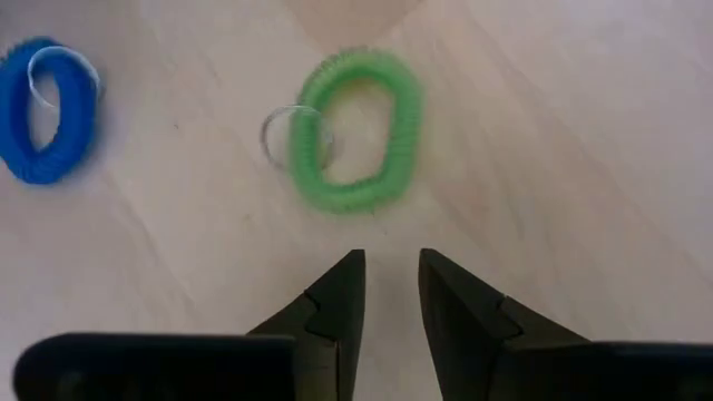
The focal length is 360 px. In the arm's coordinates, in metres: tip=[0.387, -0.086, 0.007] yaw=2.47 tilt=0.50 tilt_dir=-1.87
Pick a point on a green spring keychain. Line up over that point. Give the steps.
Green spring keychain: at (362, 195)
Spot straight below the gripper: (397, 264)
Gap right in the image ≈ -0.011 m
Gap up in the image ≈ 0.024 m
Image right, in the arm's axes = (cos(yaw), sin(yaw)) = (cos(2.47), sin(2.47)) = (-0.783, 0.622)
Image up, in the arm's axes = (-sin(yaw), cos(yaw)) = (-0.622, -0.783)
Move = gap right × image right + gap up × image up = -0.011 × (-0.783, 0.622) + 0.024 × (-0.622, -0.783) = (-0.006, -0.026) m
Target = tip + move = (0.387, -0.086) + (-0.006, -0.026) = (0.381, -0.112) m
Distance to move = √((-0.006)² + (-0.026)²) = 0.027 m
Lined up before the move (within 0.02 m)? 0.027 ≥ 0.02, so no
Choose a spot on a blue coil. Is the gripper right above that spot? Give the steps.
Blue coil: at (38, 166)
Spot straight below the gripper: (397, 264)
Gap right in the image ≈ -0.141 m
Gap up in the image ≈ 0.039 m
Image right, in the arm's axes = (cos(yaw), sin(yaw)) = (cos(2.47), sin(2.47)) = (-0.783, 0.622)
Image up, in the arm's axes = (-sin(yaw), cos(yaw)) = (-0.622, -0.783)
Move = gap right × image right + gap up × image up = -0.141 × (-0.783, 0.622) + 0.039 × (-0.622, -0.783) = (0.086, -0.118) m
Target = tip + move = (0.387, -0.086) + (0.086, -0.118) = (0.473, -0.204) m
Distance to move = √(0.086² + (-0.118)²) = 0.146 m
Lined up (within 0.02 m)? 0.146 ≥ 0.02, so no
